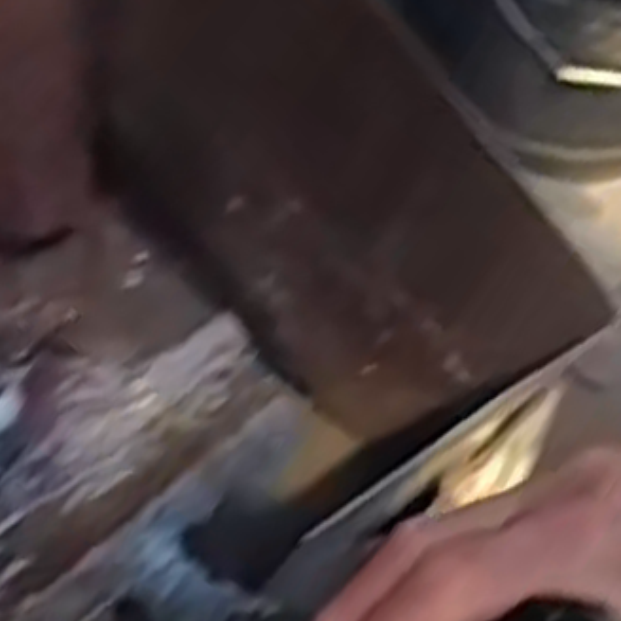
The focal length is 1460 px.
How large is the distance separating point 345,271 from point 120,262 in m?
0.180

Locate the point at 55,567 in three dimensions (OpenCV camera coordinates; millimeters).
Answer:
(-81, 81, 457)

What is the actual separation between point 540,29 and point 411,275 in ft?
4.280

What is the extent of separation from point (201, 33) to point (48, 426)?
26.2 cm

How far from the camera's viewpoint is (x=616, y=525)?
1.196 ft

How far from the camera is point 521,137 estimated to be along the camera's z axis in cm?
191.4

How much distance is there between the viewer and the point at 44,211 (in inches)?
29.43

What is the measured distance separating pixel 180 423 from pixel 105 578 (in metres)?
0.072

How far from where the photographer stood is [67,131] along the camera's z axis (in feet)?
2.346

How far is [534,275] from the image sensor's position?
0.565 metres

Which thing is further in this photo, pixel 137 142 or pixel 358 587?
pixel 137 142

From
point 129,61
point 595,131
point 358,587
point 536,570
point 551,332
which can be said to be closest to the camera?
point 536,570

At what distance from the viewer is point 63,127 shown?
2.331ft

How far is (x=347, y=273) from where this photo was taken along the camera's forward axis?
2.085 ft

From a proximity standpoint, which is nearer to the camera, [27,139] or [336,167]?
[336,167]

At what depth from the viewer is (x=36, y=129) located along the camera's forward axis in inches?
27.85

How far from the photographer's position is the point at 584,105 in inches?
70.05

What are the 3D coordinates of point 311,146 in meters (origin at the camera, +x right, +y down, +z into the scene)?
(0.000, -0.069, 0.615)

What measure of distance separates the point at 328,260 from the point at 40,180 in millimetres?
181

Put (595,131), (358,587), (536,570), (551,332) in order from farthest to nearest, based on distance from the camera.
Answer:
(595,131) → (551,332) → (358,587) → (536,570)

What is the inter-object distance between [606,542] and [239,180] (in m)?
0.337

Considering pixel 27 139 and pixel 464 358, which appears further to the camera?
pixel 27 139

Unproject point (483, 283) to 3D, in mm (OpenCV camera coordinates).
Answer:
(69, -11, 587)
